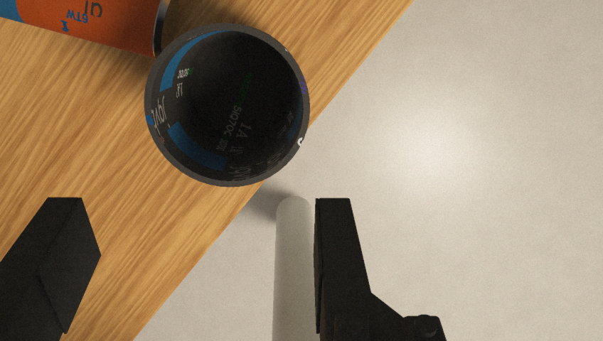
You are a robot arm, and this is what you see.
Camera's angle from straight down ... 17°
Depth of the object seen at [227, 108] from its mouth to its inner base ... 107 mm
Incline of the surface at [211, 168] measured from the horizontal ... 89°
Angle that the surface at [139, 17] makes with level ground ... 2°
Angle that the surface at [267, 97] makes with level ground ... 0°
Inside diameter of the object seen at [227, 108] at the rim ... 94 mm
